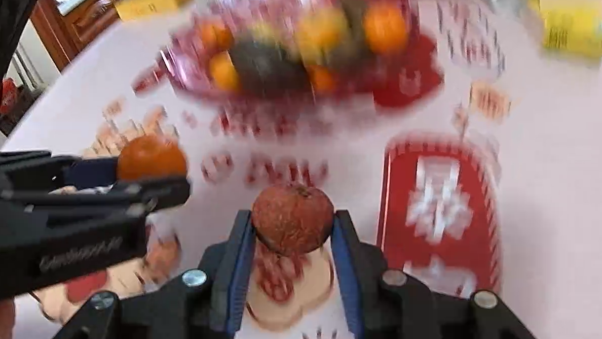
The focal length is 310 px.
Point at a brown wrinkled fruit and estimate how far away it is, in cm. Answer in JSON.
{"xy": [292, 218], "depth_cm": 11.1}
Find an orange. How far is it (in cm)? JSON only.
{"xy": [149, 156], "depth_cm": 16.3}
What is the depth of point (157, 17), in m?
0.593
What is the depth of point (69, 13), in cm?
107.6
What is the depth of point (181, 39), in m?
0.334
